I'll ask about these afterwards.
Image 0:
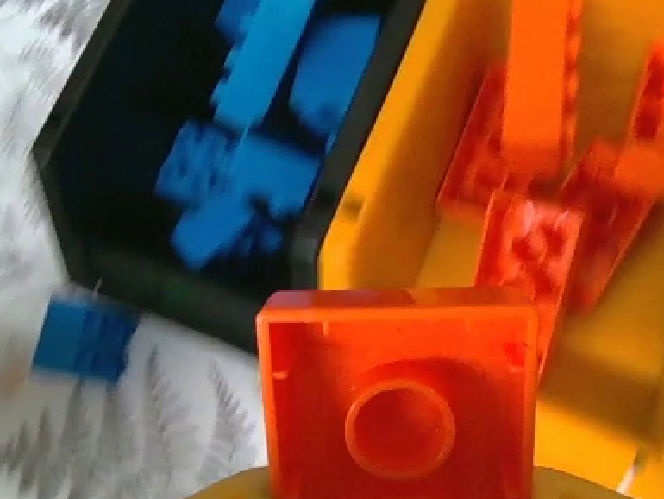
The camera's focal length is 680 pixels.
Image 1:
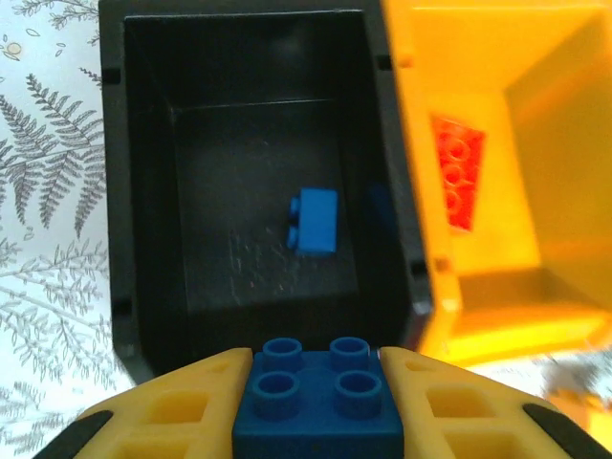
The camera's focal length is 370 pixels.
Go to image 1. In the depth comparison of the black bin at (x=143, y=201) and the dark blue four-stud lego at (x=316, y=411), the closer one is the dark blue four-stud lego.
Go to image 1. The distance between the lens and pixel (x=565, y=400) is 8.4 in.
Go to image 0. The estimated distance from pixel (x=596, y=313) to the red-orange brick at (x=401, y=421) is 7.7 in.
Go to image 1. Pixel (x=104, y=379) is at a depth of 7.8 in.
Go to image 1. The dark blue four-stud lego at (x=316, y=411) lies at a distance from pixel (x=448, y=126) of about 7.6 in.
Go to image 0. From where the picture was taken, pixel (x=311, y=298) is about 3.0 in away.
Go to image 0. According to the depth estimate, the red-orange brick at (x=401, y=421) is 2.9 in from the camera.
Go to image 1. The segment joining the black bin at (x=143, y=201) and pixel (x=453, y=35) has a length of 6.6 in.
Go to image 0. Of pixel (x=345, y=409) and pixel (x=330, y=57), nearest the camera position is pixel (x=345, y=409).
